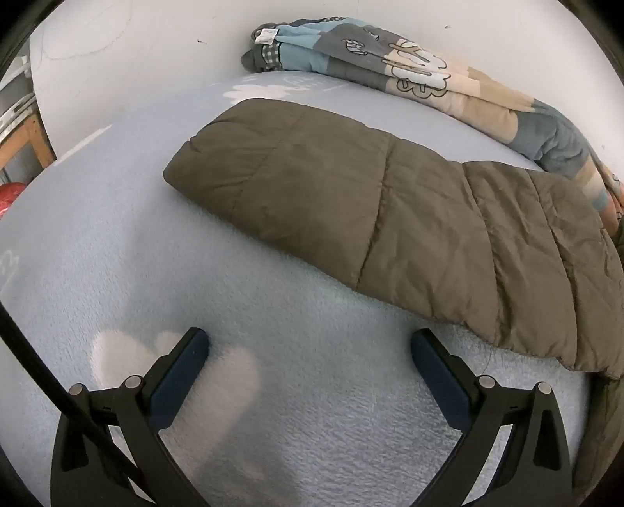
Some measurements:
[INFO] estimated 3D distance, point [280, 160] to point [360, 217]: 0.060 meters
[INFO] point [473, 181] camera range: 0.148 meters
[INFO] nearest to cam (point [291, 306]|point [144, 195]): point [291, 306]
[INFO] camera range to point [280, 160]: 0.135 meters
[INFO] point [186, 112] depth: 0.254 meters
